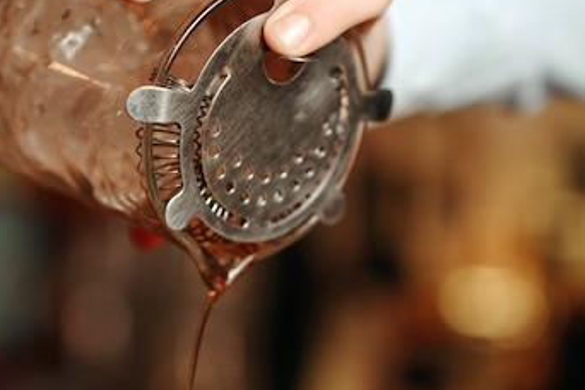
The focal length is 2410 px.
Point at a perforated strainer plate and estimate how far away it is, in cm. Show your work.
Pixel: (259, 137)
Endpoints: (149, 182), (385, 93)
Apparent size = sqrt((385 - 149)**2 + (182 - 93)**2) = 252 px
Real size ~ 8.0 cm
Distance from the camera = focal length * real size / apparent size = 2410 * 8.0 / 252 = 76.5 cm
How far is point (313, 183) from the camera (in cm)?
79.3
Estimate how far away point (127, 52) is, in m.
0.77
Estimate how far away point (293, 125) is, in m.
0.77
